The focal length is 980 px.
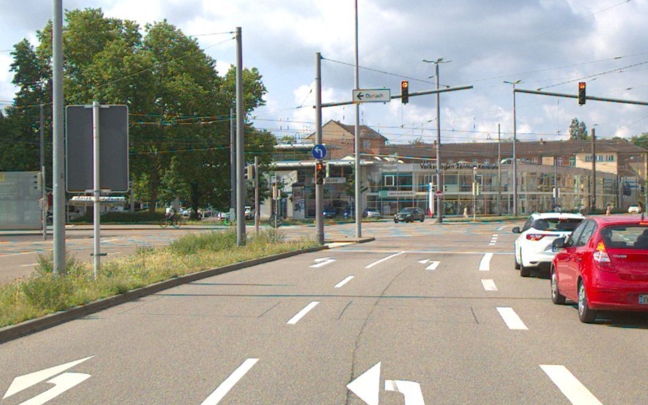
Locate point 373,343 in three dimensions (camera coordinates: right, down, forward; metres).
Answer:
(0.56, 1.51, 10.97)

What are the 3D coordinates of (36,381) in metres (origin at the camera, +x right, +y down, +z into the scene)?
(-2.48, 1.47, 8.45)

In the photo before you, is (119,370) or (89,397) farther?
(119,370)

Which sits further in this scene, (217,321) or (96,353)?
(217,321)

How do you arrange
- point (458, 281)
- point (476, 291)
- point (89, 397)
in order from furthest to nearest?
point (458, 281) → point (476, 291) → point (89, 397)

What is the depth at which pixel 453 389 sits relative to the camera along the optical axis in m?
8.29

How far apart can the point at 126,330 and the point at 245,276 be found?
28.8 ft

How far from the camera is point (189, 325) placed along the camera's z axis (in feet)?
41.2

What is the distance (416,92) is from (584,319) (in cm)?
2544

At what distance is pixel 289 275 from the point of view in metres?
21.1

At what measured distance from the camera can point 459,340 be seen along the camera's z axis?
11335 mm

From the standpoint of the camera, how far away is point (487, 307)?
15.1 metres

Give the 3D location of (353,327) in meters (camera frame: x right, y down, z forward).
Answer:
(0.37, 1.53, 12.59)

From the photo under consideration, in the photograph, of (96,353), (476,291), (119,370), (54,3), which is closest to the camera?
(119,370)

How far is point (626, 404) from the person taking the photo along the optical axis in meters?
7.74

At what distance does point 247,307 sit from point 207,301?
3.90 feet

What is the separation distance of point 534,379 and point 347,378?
1.68 m

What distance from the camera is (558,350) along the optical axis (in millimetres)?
10648

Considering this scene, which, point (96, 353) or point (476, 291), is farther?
point (476, 291)

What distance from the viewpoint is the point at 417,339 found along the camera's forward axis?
11.4 meters

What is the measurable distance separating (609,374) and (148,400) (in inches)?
168

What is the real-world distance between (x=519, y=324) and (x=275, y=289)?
19.6 feet

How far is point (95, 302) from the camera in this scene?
14223 mm
